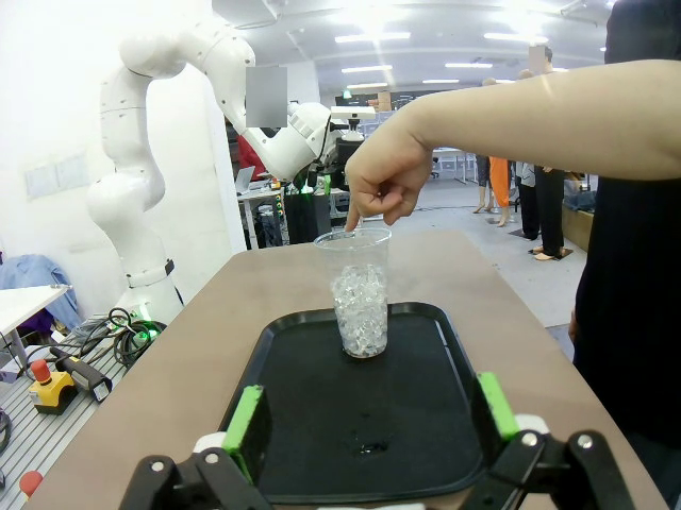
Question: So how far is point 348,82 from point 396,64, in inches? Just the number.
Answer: 30.3

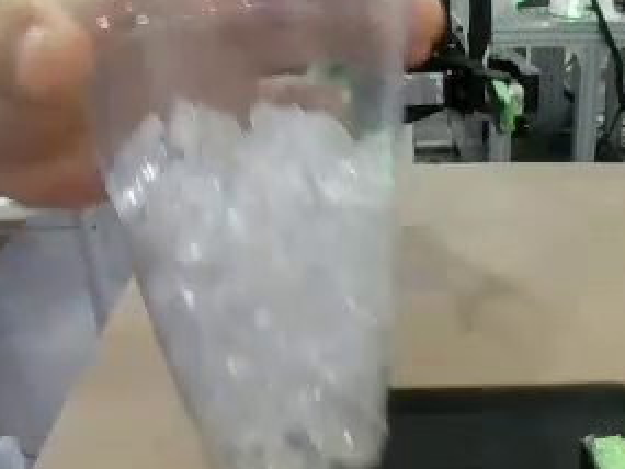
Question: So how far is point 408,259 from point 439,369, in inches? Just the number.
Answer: 6.0

